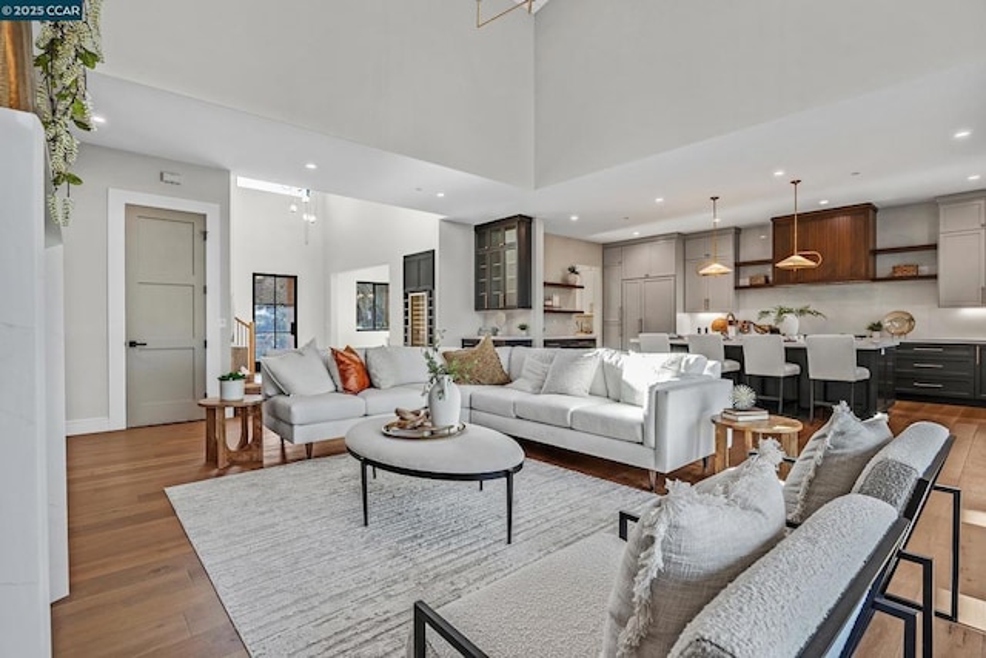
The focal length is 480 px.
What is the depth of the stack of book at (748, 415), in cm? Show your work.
Edges: (721, 416), (769, 413)
Physical size ≈ 31.1 cm
Size in the image = √((769 − 721)² + (416 − 413)²) = 48 px
Distance from the camera = focal length × physical size / size in the image = 480 × 31.1 / 48 = 311.0 cm
